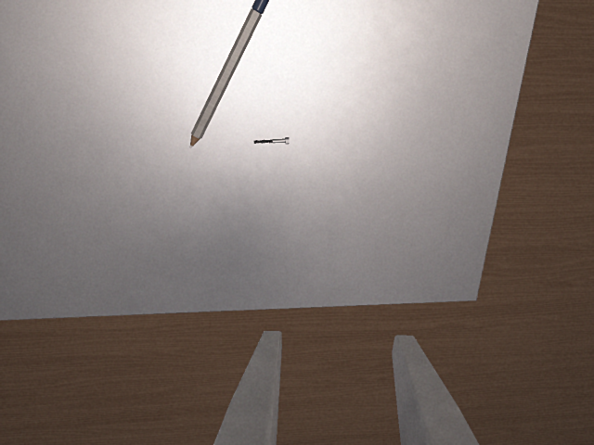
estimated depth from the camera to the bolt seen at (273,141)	0.353 metres
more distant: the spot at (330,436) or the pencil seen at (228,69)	The spot at (330,436)
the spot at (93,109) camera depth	0.334 metres
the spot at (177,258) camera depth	0.388 metres
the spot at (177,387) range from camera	1.619 metres
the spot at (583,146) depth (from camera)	1.414 metres
